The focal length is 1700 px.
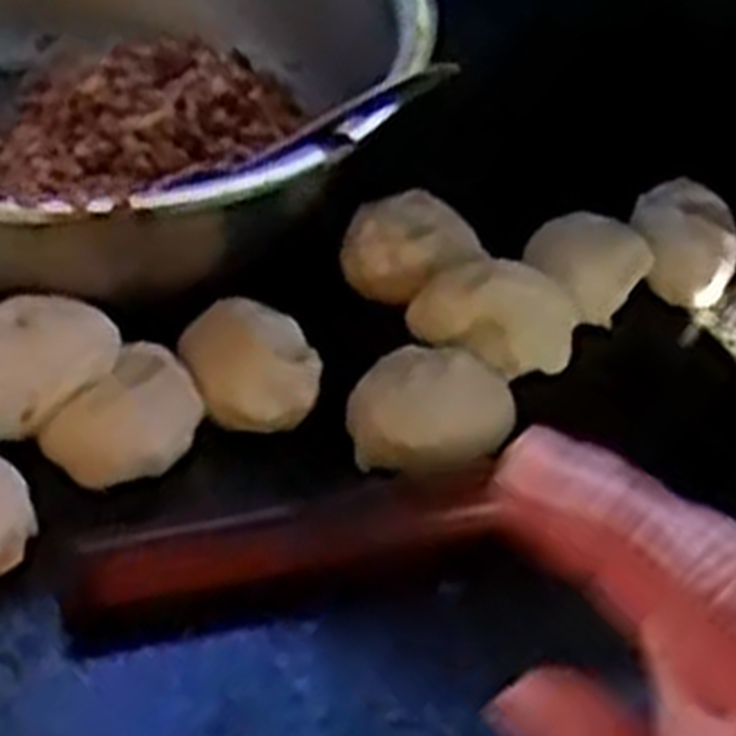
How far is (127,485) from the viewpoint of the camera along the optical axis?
0.697m

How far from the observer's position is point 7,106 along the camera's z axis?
885mm

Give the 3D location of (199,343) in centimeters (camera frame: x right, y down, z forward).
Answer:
(-7.3, -1.1, 73.9)

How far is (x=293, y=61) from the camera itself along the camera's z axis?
0.894m

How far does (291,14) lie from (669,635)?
62.3cm

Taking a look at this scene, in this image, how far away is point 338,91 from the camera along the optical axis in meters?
0.894

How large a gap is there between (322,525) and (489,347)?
134 mm

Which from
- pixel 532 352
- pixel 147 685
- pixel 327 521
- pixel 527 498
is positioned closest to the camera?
pixel 527 498

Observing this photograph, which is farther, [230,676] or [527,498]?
[230,676]

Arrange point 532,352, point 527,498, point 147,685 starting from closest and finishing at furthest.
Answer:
point 527,498
point 147,685
point 532,352

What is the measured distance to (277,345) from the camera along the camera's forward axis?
2.446 ft

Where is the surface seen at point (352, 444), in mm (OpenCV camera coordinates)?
(-7, 33, 737)

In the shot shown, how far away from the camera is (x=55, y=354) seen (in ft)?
2.284

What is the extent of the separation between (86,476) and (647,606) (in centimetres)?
41.3

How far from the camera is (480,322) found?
30.89 inches

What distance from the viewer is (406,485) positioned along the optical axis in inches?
28.41

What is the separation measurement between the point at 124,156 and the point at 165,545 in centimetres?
19.7

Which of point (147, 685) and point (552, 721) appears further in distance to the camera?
point (147, 685)

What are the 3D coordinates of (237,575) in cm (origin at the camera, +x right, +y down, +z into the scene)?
(-5.3, 8.4, 68.5)

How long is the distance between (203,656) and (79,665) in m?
0.047

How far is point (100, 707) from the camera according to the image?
24.75 inches

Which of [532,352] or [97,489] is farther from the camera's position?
[532,352]

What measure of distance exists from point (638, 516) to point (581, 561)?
21 millimetres
